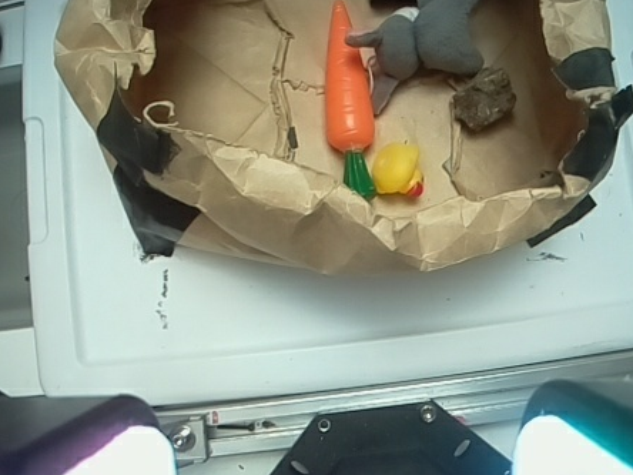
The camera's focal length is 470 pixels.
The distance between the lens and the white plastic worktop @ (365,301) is 29.4 cm.
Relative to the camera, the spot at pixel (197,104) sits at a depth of 30.2 cm.
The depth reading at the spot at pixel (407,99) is 29.7 cm.
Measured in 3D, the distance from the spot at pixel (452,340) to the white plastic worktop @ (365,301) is 6.0 cm.
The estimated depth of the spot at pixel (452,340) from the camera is 29.0 cm.
